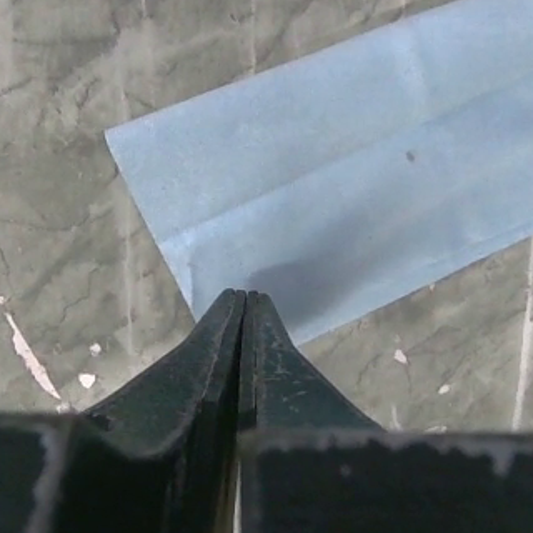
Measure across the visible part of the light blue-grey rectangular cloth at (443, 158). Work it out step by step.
Actual span: about 6.4 cm
Edge pixels: (393, 24), (481, 256)
Span in pixels = sqrt((481 - 393)^2 + (256 - 24)^2) = 248 px
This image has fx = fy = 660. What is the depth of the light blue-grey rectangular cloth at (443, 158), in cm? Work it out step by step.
Depth = focal length * actual span / span in pixels = 660 * 6.4 / 248 = 17.0 cm
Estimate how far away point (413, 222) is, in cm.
16.2
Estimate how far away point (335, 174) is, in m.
0.155
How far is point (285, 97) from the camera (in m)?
0.148
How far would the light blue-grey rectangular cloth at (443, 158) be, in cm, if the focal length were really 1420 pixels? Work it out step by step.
Depth = focal length * actual span / span in pixels = 1420 * 6.4 / 248 = 36.6 cm
